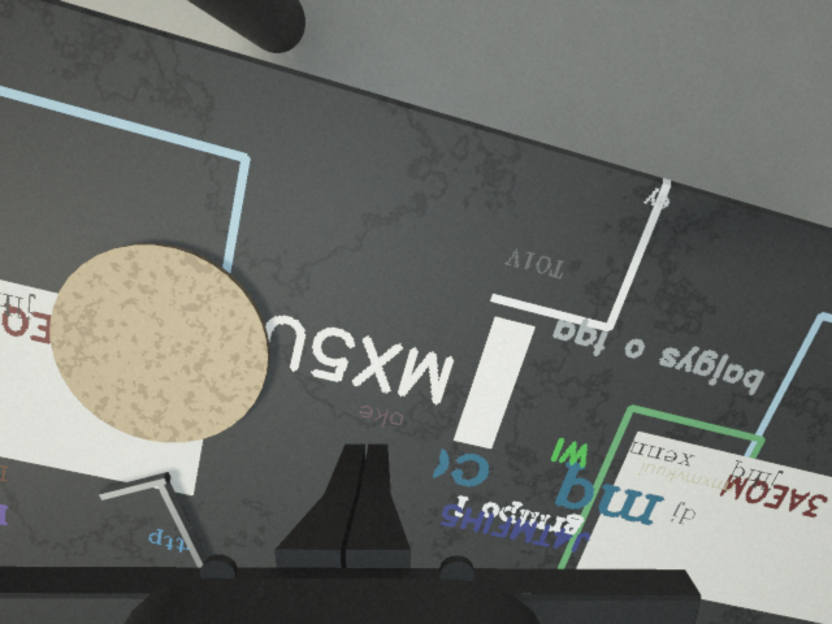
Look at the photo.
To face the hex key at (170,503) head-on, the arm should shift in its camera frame down.
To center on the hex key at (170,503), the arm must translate left.
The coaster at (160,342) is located 127 millimetres from the end effector's fingertips.
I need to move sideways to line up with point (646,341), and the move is 109 millimetres right.
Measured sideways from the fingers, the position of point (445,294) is 24 millimetres right.
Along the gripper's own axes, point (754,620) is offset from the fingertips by 185 millimetres right, 165 millimetres down and 99 millimetres forward.
